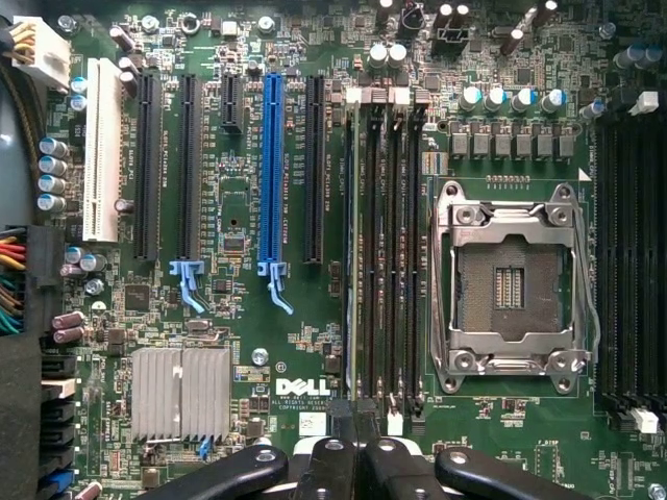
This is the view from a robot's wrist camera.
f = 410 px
distance camera the point at (243,255) approximately 20.3 cm
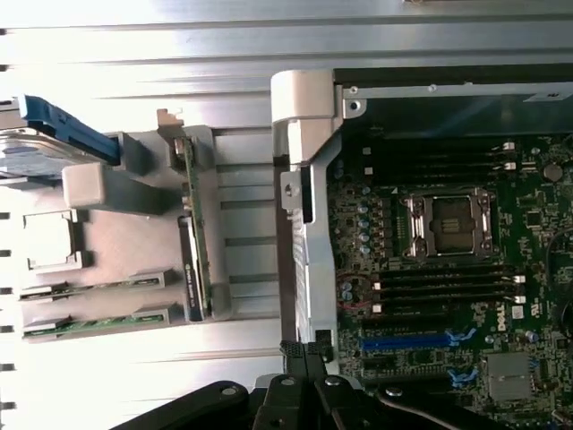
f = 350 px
distance camera the point at (96,26) approximately 38.5 cm
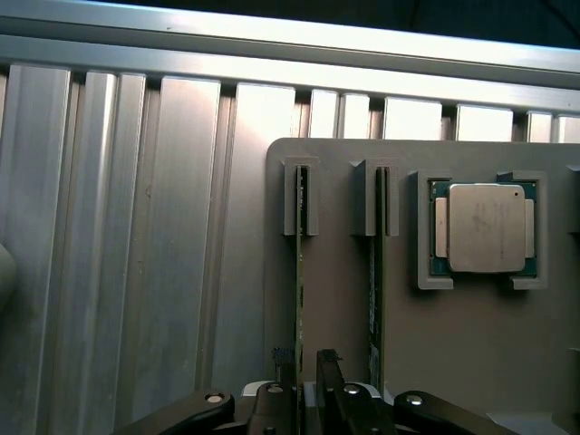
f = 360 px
distance camera the point at (200,359) approximately 18.6 cm
